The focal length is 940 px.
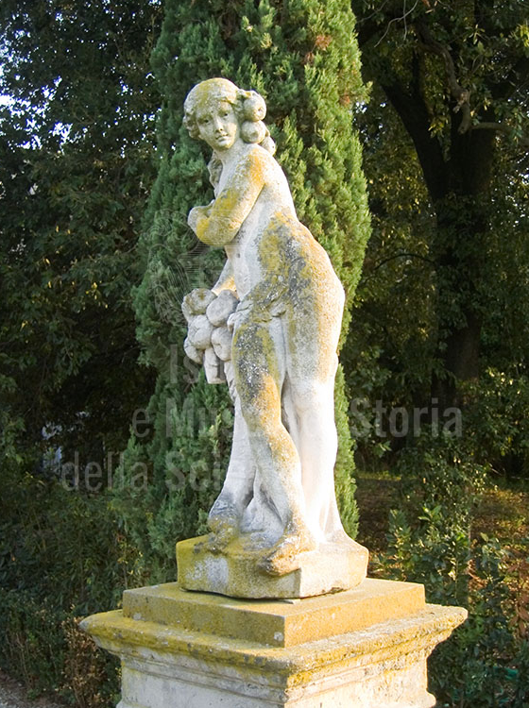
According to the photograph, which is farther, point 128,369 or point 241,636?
point 128,369

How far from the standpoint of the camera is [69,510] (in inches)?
332

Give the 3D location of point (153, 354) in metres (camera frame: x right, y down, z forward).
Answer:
(-0.79, 0.00, 6.73)

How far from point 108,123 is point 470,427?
510 cm

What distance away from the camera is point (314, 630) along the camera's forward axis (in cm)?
322

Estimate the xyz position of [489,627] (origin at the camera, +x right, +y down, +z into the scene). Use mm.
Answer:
(1413, 1715, 5935)

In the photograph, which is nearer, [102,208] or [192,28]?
[192,28]

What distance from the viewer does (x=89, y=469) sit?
10.1 metres

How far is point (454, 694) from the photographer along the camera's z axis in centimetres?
580

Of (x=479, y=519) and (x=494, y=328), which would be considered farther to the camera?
(x=479, y=519)

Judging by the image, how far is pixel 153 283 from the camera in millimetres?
6542

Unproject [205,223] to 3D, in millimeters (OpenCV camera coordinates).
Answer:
(-228, -506, 3647)

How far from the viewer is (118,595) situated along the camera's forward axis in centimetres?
739

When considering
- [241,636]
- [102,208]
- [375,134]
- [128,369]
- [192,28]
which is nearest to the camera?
[241,636]

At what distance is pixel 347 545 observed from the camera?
3.58 metres

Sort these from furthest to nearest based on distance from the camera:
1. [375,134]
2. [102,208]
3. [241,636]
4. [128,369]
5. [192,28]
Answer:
[375,134], [128,369], [102,208], [192,28], [241,636]

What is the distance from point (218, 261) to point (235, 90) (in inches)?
113

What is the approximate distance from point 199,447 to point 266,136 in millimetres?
2901

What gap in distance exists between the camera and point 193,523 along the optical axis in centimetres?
632

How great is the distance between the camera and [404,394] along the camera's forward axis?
37.2ft

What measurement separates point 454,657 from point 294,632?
3.08 m

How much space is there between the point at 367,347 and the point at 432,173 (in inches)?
119

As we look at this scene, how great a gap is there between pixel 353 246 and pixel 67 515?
3676 millimetres
